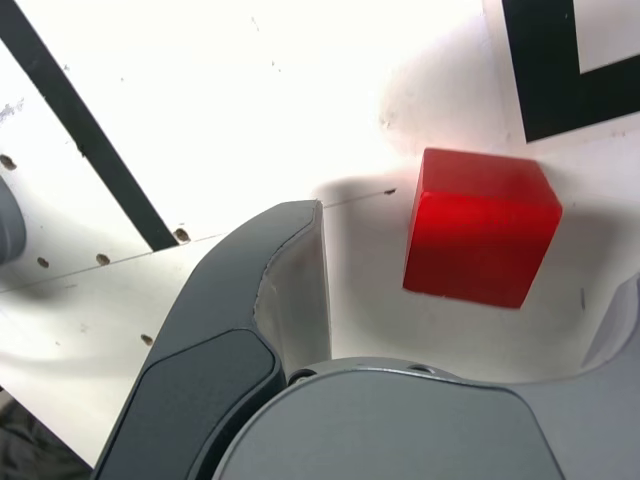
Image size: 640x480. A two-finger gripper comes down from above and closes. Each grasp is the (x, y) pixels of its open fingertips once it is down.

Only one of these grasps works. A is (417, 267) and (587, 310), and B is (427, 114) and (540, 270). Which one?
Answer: B

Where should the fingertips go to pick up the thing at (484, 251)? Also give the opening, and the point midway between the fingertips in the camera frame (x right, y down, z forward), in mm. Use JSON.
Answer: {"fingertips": [[377, 172], [554, 251]], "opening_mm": 72, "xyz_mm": [56, -11, 145]}

